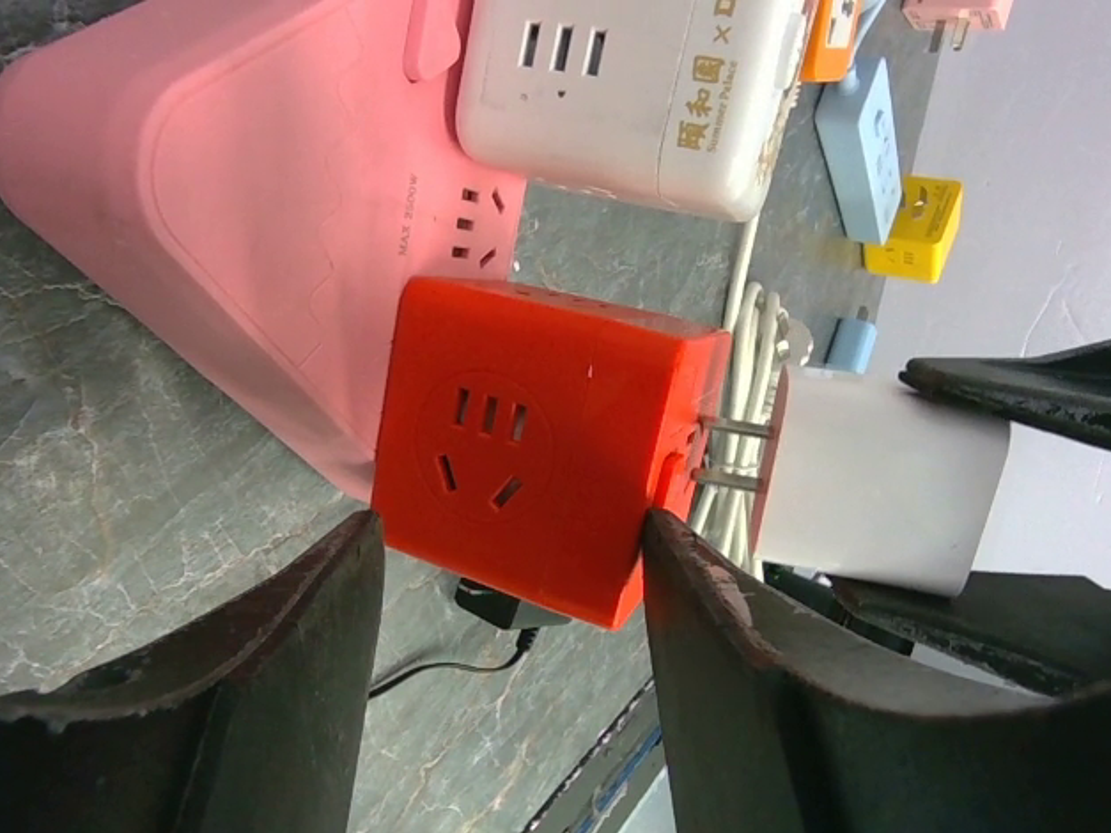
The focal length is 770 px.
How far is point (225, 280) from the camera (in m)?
0.112
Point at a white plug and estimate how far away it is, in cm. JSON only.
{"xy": [624, 96], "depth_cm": 13.0}
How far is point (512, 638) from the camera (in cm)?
32.2
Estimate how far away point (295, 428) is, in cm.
15.9
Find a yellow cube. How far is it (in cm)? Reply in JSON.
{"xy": [911, 256], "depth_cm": 60.4}
